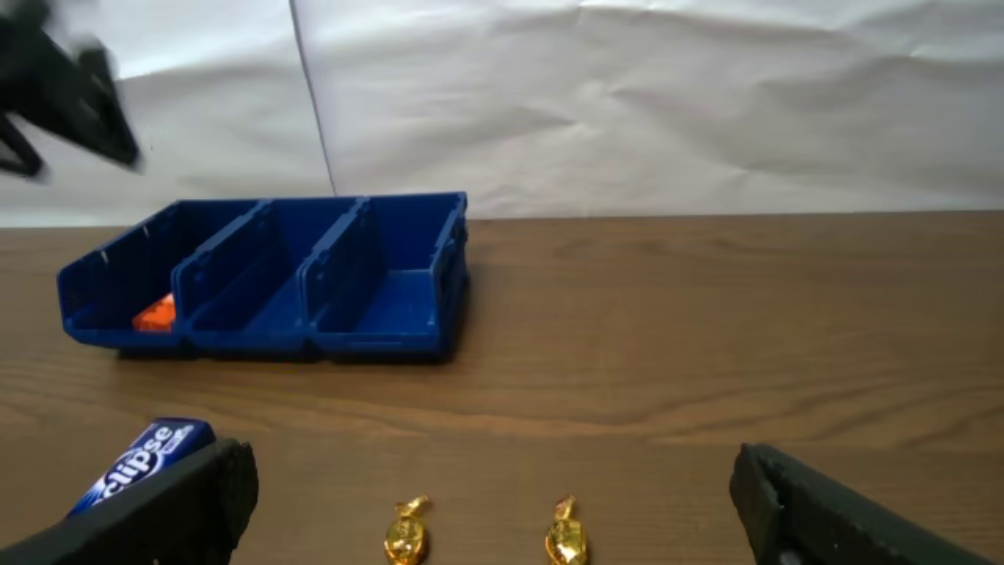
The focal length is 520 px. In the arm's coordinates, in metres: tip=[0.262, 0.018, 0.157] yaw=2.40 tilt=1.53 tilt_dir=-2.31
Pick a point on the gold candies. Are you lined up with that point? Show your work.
Gold candies: at (410, 531)
Where the gripper would land, going straight down: below the image
Error right in the image ≈ -0.060 m
Error up in the image ≈ 0.092 m
Image right, in the arm's axes = (cos(yaw), sin(yaw)) = (cos(2.40), sin(2.40)) = (-0.737, 0.675)
Image up, in the arm's axes = (-sin(yaw), cos(yaw)) = (-0.675, -0.737)
Move = error right × image right + error up × image up = -0.060 × (-0.737, 0.675) + 0.092 × (-0.675, -0.737) = (-0.018, -0.108) m
Goal = tip + move = (0.262, 0.018) + (-0.018, -0.108) = (0.244, -0.090) m
Length of the move = √((-0.018)² + (-0.108)²) = 0.109 m
Lined up (within 0.02 m)? 0.109 ≥ 0.02, so no
